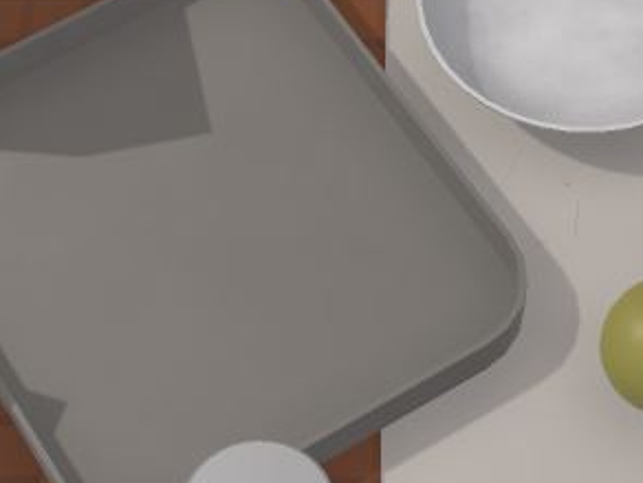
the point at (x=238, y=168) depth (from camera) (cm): 118.9
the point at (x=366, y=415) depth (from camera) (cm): 108.0
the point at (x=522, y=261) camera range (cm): 112.1
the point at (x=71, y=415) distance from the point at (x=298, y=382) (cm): 12.3
